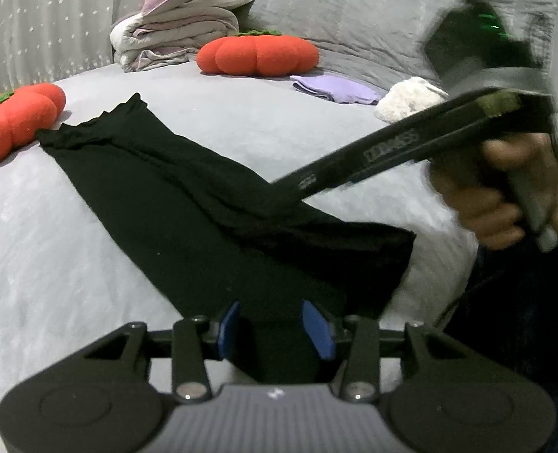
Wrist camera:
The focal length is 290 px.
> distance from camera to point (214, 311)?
183 millimetres
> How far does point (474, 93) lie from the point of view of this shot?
107 millimetres
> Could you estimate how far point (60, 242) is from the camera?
220 millimetres
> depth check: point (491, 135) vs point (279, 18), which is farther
Point (279, 18)
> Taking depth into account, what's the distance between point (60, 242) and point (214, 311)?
181 millimetres
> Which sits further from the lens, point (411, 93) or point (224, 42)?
Point (224, 42)
